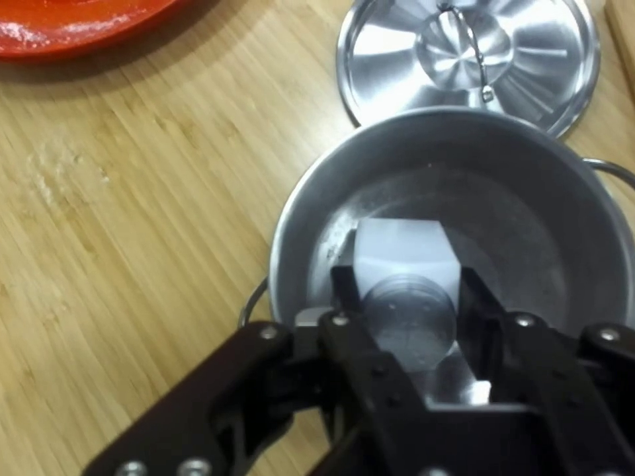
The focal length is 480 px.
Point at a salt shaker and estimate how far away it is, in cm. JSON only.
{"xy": [405, 248], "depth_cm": 16.5}
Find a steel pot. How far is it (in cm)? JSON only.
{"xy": [565, 252], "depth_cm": 18.0}
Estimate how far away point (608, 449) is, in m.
0.074
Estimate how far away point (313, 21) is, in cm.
25.7
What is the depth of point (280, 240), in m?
0.174
